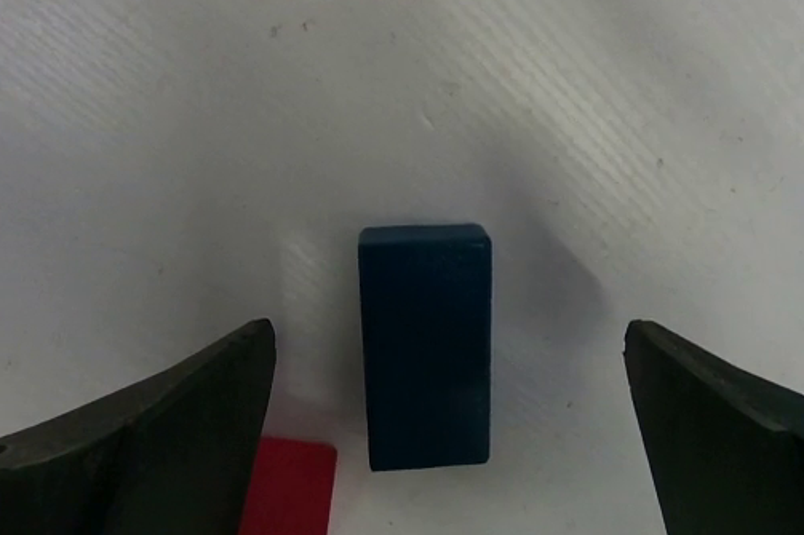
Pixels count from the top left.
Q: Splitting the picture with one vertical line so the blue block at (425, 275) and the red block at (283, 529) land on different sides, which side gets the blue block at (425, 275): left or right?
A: right
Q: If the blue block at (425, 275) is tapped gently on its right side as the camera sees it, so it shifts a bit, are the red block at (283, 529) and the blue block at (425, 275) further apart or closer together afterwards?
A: closer together
